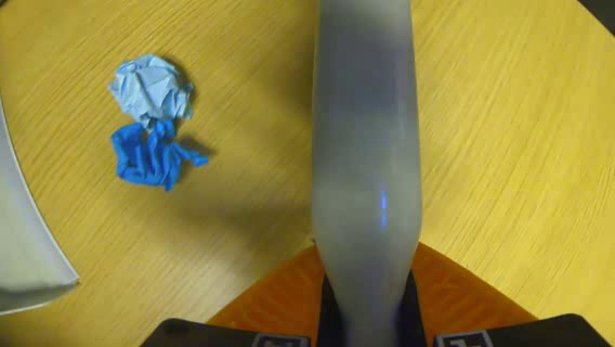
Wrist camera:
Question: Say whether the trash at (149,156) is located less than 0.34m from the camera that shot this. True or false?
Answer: True.

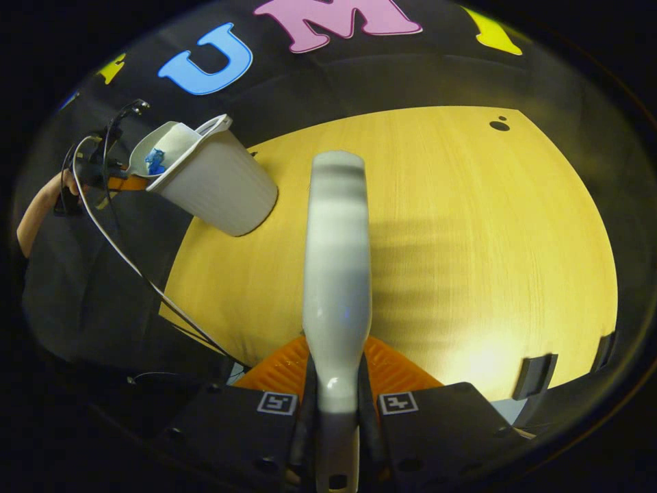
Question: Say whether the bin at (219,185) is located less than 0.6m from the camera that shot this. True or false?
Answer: True.

